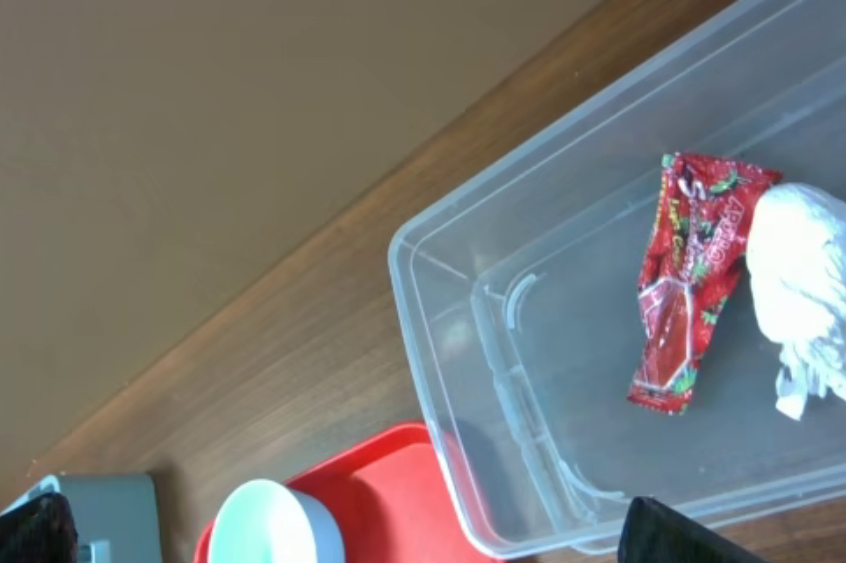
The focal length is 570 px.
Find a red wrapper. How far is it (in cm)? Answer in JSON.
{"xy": [713, 186], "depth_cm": 29.5}
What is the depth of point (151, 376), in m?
0.67
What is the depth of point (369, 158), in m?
0.47
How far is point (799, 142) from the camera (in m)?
0.29
